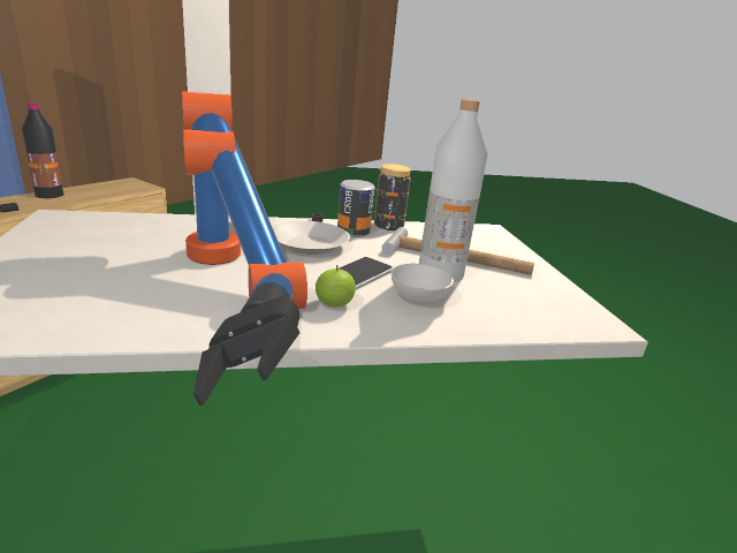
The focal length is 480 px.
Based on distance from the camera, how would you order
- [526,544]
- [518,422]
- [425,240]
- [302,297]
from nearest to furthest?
[302,297] < [425,240] < [526,544] < [518,422]

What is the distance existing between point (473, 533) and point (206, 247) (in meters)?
1.08

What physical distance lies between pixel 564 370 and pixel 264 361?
6.478 ft

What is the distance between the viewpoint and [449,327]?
73.0 cm

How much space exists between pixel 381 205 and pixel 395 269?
308 millimetres

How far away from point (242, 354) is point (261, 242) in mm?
242

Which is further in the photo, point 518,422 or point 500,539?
point 518,422

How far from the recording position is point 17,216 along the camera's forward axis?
5.005 ft

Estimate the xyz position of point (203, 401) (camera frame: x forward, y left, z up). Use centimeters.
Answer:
(43.4, 14.9, -11.3)

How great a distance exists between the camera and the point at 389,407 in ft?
5.88

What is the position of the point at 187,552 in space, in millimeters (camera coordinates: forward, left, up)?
(1217, 458, -697)

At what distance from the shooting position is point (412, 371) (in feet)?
6.60

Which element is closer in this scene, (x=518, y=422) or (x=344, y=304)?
(x=344, y=304)

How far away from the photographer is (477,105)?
780 mm

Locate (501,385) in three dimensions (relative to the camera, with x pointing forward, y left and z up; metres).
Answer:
(1.982, -0.547, -0.448)

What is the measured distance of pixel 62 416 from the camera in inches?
62.77

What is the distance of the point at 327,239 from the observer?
3.307ft

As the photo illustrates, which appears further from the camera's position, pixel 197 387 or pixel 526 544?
pixel 526 544

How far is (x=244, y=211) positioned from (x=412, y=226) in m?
0.51

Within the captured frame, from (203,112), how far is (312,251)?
0.31 m

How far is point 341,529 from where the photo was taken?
1.32 metres

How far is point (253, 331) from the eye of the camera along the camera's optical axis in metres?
0.52

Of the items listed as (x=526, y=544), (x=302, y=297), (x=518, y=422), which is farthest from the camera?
(x=518, y=422)
